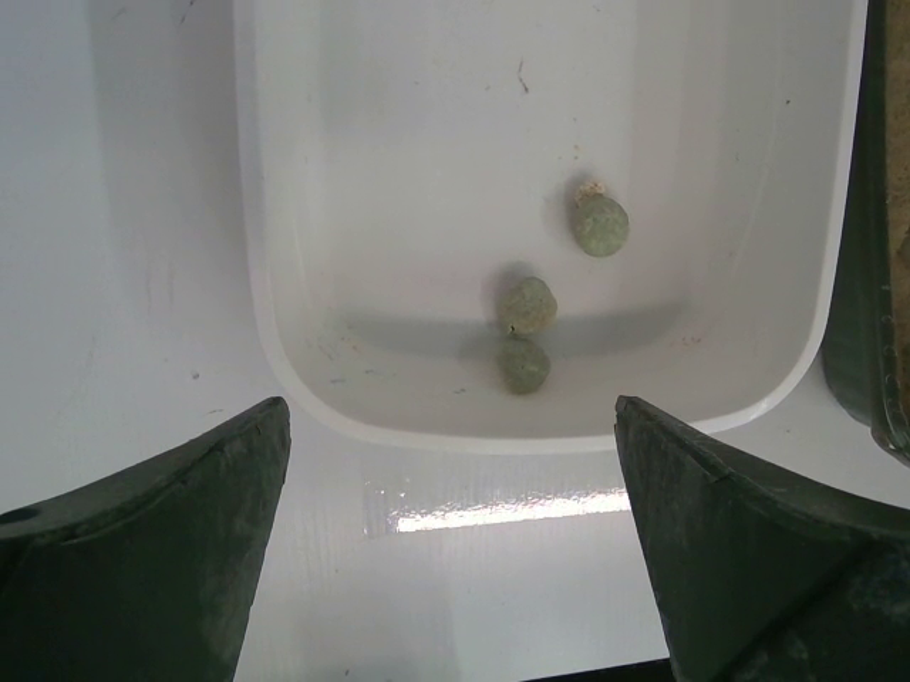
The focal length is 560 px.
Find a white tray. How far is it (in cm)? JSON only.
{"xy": [421, 135], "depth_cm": 30.1}
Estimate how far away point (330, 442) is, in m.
0.32
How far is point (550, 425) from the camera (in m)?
0.27
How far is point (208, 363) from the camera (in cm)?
29.7
